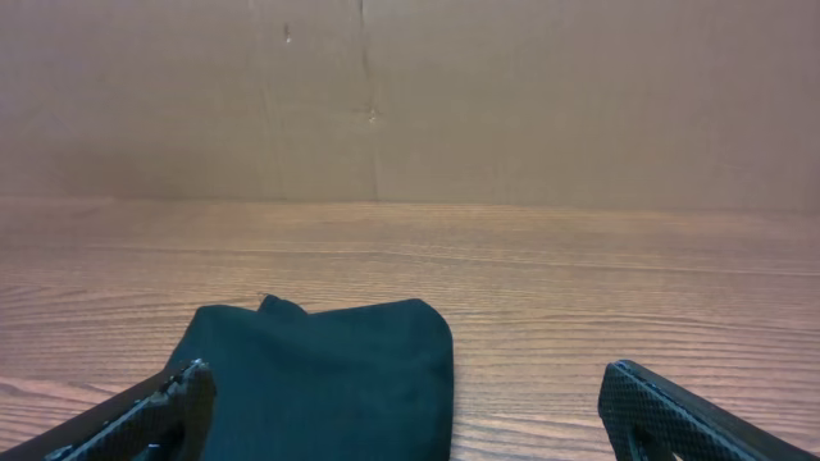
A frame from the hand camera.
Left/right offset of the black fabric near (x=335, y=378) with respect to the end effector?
4.5 cm to the left, roughly.
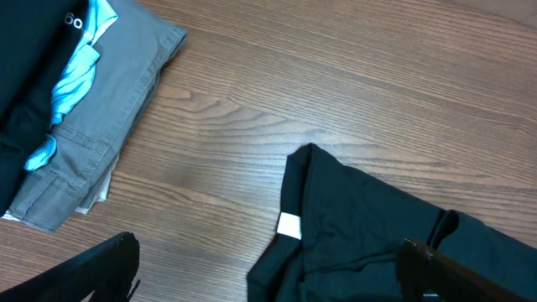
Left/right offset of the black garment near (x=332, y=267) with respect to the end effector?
8.0 cm to the right, roughly.
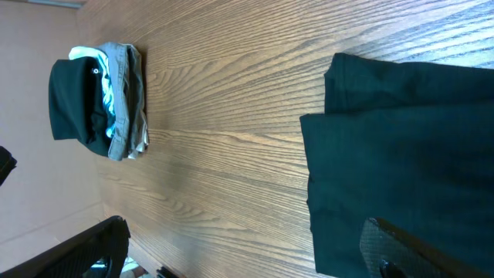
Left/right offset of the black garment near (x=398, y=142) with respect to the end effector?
12.7 cm to the right, roughly.
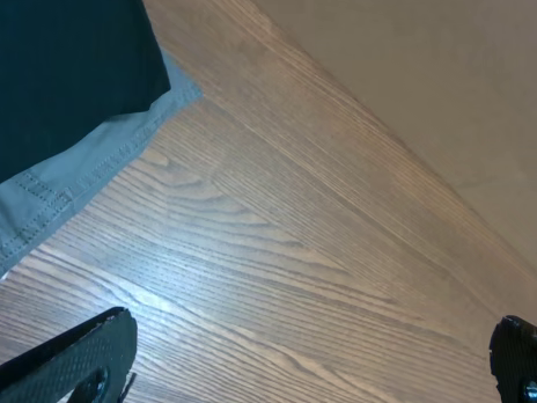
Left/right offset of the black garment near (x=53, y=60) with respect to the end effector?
15.0 cm to the left, roughly.
